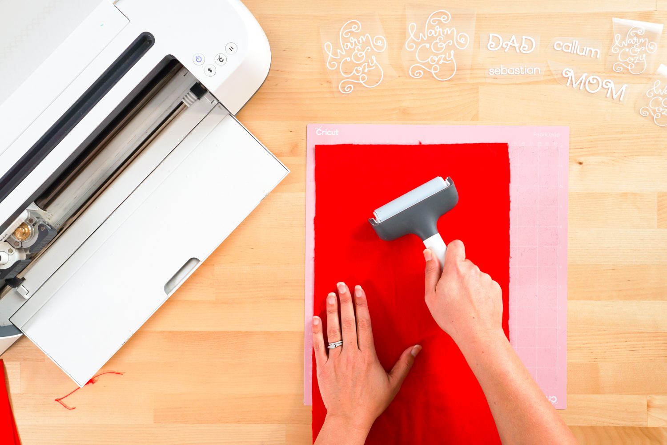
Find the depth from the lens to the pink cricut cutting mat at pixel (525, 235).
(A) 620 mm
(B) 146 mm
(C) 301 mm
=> A
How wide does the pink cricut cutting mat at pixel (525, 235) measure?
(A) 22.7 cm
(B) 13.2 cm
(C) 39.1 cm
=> C
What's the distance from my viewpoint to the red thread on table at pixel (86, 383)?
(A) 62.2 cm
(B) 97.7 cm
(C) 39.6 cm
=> A
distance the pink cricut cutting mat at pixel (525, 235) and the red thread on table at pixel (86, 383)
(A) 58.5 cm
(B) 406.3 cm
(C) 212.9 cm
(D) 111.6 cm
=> A
